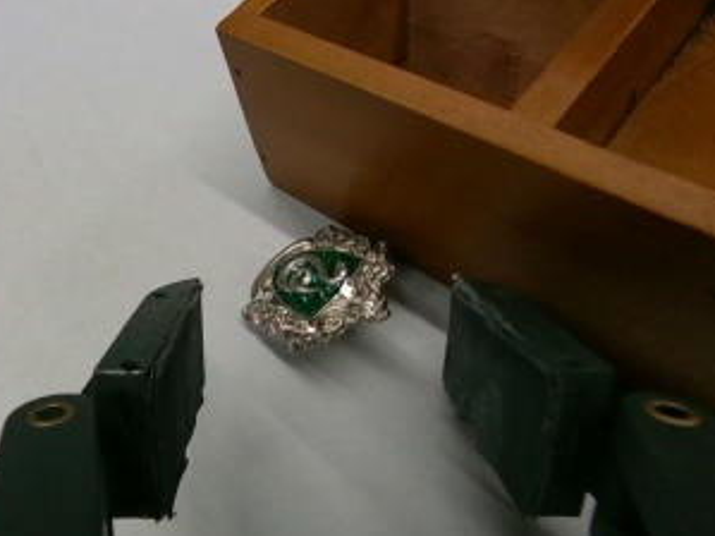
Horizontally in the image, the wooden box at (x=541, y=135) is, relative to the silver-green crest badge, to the right.
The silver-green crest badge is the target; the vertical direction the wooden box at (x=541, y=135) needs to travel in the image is down.
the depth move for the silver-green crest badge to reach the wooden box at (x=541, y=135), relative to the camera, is closer
